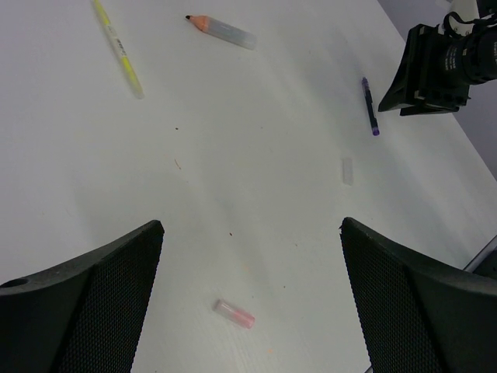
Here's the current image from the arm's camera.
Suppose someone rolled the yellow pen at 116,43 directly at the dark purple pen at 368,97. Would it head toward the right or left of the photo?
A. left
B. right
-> B. right
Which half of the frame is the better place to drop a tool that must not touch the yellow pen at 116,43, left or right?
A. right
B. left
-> A. right
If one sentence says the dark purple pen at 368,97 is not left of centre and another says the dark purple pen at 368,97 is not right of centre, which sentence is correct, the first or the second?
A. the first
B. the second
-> A. the first
